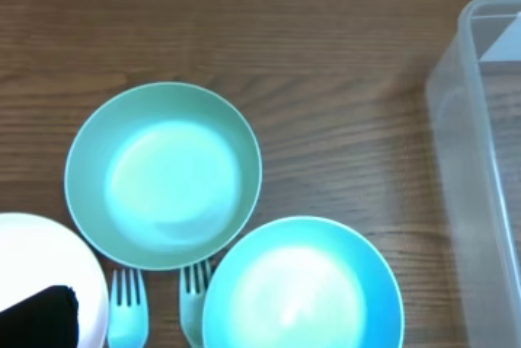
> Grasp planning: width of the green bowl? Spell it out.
five inches
